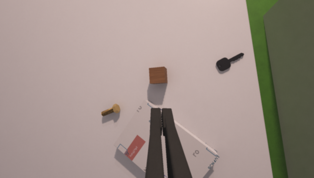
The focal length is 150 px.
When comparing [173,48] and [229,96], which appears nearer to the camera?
[229,96]

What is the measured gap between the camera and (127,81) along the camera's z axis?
339mm

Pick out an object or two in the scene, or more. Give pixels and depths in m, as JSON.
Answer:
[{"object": "bolt", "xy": [111, 110], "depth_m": 0.332}, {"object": "key", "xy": [227, 62], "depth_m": 0.287}, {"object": "book", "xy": [140, 140], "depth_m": 0.305}, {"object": "block", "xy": [158, 75], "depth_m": 0.290}]

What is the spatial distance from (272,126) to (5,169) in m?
1.15

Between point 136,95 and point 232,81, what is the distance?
0.672 ft

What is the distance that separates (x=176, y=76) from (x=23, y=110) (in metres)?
0.44

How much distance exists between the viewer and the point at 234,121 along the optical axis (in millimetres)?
287

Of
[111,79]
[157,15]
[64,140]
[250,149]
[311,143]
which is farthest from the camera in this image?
[311,143]

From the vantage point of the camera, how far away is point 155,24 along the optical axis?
324 mm

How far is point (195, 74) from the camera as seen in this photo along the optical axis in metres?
0.30

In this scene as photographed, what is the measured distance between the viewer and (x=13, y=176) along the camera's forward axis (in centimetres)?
41.7

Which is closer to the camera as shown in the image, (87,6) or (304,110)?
(87,6)

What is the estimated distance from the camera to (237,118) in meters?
0.29

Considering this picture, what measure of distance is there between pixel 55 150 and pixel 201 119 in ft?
1.25

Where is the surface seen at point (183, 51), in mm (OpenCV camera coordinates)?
(56, -79, 310)

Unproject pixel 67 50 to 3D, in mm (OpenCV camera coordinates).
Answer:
(-231, -99, 377)

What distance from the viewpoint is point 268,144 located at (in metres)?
0.82

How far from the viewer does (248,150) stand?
0.28 meters
